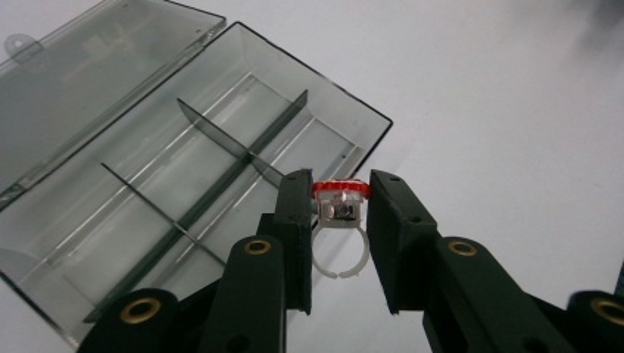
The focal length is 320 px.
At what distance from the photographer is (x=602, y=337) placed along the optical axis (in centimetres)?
5.2

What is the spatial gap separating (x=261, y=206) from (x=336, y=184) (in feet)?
0.38

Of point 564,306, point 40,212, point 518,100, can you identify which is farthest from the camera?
point 518,100

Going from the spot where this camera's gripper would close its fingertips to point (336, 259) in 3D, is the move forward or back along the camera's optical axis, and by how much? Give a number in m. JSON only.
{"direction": "forward", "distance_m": 0.088}

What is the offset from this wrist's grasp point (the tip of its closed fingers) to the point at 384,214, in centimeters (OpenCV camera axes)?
(1.1, 0.3, -2.5)

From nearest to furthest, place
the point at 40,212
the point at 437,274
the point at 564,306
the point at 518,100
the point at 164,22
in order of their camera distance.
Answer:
the point at 437,274
the point at 40,212
the point at 564,306
the point at 164,22
the point at 518,100

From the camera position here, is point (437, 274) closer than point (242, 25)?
Yes

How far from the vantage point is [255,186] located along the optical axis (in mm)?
211

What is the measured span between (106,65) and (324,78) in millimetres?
149

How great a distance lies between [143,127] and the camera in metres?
0.20

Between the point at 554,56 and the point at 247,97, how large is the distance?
0.28 metres

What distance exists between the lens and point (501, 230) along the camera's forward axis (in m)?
0.22

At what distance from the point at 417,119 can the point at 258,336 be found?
0.23 m

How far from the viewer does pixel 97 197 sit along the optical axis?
193 millimetres

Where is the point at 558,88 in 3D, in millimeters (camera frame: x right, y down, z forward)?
(214, -76, 275)

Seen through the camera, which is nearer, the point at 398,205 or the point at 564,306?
the point at 398,205

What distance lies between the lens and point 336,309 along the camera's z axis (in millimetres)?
190

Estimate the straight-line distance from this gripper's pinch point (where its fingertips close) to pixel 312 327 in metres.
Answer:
0.11

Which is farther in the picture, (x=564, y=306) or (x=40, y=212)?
(x=564, y=306)

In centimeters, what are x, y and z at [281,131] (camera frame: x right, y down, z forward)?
(-2.1, -3.2, 22.5)

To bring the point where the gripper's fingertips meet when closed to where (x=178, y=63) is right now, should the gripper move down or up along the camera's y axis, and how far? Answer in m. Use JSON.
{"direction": "up", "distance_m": 0.076}

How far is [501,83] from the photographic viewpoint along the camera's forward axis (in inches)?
10.68

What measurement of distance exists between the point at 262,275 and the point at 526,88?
0.30 meters

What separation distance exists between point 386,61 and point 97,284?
258 millimetres

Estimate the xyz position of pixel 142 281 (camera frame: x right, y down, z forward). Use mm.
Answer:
(-97, 60, 180)

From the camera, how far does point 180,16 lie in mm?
228

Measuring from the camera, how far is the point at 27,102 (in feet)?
0.67
